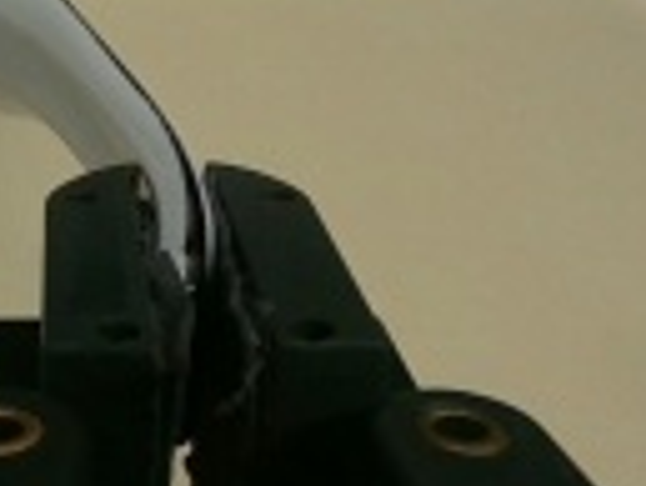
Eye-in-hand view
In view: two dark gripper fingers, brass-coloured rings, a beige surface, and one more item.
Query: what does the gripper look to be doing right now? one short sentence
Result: It seems to be holding a curved, pale item between its two fingers.
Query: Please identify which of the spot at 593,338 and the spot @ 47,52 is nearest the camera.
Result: spot @ 47,52
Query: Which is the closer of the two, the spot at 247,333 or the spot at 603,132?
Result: spot at 247,333
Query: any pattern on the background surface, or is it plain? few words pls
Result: Plain, no clear pattern
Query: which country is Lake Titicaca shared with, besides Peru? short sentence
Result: Peru shares Lake Titicaca with Bolivia.
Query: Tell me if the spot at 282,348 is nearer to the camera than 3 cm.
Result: no
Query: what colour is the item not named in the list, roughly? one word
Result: White
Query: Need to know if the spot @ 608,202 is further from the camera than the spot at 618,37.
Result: no
